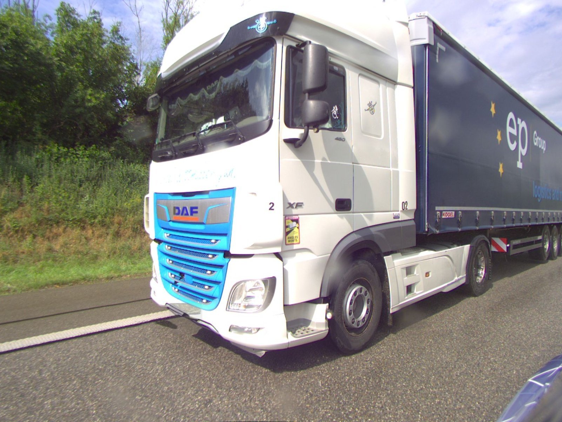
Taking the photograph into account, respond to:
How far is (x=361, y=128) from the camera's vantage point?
149 inches

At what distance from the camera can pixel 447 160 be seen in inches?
205

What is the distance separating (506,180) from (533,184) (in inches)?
70.0

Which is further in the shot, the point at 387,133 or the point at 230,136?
the point at 387,133

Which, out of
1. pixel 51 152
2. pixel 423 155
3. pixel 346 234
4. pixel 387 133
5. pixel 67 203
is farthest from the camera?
pixel 51 152

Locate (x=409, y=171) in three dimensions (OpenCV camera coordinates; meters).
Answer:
(1.58, -0.47, 4.44)

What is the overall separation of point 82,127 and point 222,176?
572 inches

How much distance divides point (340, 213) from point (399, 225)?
1.01 metres

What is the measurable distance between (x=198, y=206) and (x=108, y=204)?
873 cm

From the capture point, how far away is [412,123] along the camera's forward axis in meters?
4.49

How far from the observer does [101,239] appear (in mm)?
10241

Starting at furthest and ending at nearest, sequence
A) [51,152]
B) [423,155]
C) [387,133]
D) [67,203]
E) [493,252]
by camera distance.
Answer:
1. [51,152]
2. [67,203]
3. [493,252]
4. [423,155]
5. [387,133]

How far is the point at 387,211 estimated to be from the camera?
4.09 meters

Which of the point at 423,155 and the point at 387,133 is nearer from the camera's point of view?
the point at 387,133

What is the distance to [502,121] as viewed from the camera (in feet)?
23.7

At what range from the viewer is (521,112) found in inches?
306

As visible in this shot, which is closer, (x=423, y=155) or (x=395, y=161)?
(x=395, y=161)

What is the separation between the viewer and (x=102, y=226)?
10.6 meters

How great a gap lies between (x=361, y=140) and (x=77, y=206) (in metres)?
10.0

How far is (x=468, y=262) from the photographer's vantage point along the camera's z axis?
5.94 m

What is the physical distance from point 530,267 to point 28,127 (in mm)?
18163

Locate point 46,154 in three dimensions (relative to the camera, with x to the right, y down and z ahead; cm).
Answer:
(-836, -194, 1191)

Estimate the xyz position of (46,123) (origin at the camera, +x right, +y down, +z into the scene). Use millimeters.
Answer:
(-10047, -3606, 14281)
